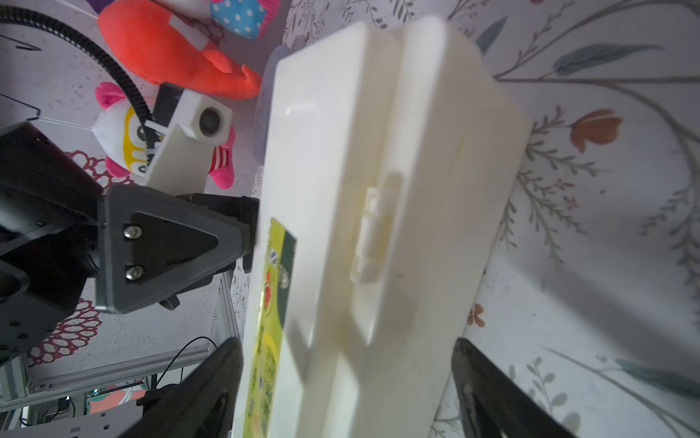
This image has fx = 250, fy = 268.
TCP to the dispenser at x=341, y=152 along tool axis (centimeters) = 1.4
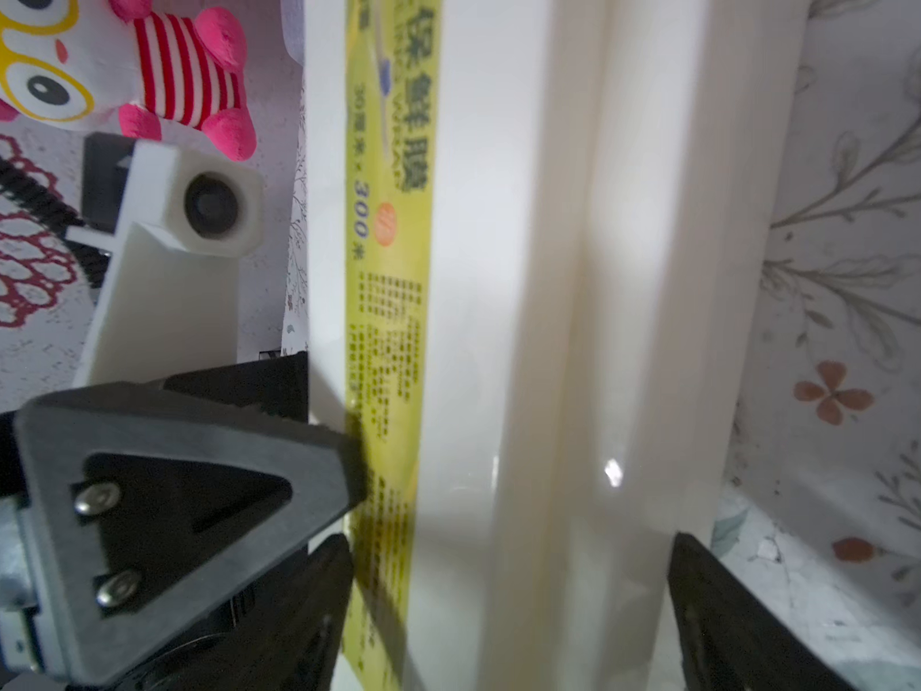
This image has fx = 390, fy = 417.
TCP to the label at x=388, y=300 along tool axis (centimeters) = 1.3
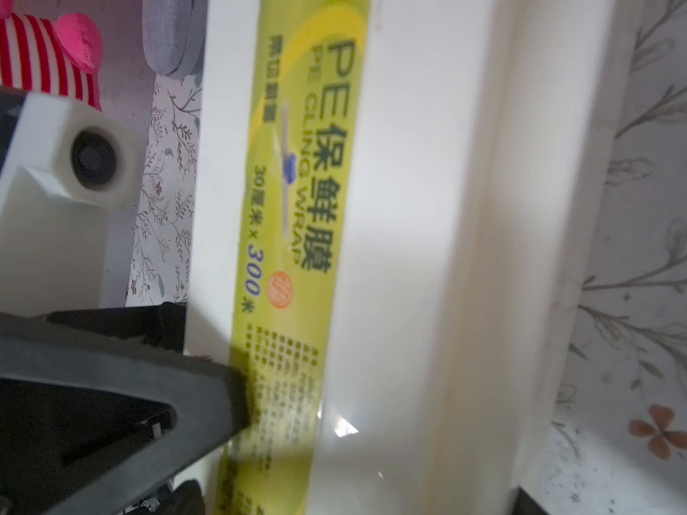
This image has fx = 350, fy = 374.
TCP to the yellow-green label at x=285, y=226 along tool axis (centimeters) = 1.6
